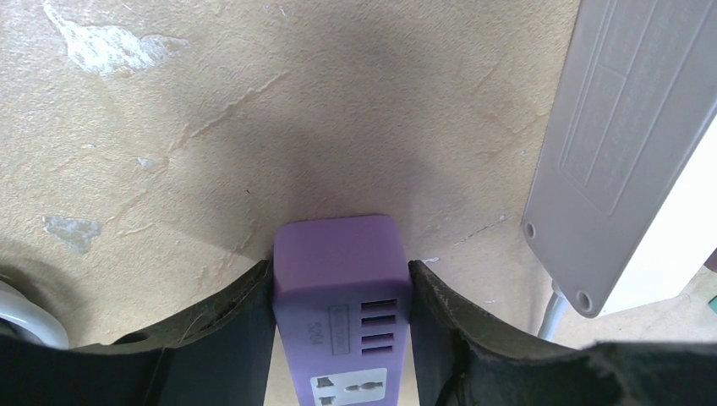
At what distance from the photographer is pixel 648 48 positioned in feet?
0.278

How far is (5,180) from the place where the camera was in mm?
110

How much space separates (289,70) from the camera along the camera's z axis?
0.337ft

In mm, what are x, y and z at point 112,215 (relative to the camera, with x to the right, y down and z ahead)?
(-86, 3, 124)

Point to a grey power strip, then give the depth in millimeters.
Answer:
(609, 152), 102 millimeters

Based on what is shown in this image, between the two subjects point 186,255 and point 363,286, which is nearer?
point 363,286

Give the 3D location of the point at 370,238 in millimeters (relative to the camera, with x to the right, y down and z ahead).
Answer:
(2, 11, 131)

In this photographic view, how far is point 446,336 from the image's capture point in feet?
0.239

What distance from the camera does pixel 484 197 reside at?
14.6cm

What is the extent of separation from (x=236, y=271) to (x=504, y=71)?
125 mm

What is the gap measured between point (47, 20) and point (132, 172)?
0.044 m

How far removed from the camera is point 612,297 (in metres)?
0.113

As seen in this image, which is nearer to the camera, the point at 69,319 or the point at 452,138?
the point at 452,138

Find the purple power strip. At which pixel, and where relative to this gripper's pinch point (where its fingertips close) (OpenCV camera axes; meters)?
(337, 250), offset (-0.001, -0.010, -0.022)

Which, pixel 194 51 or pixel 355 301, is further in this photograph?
pixel 355 301

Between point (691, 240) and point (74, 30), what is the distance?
172 mm

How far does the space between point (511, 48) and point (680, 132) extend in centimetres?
4.9

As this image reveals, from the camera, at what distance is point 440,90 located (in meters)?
0.114

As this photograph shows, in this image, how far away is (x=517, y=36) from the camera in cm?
10.6
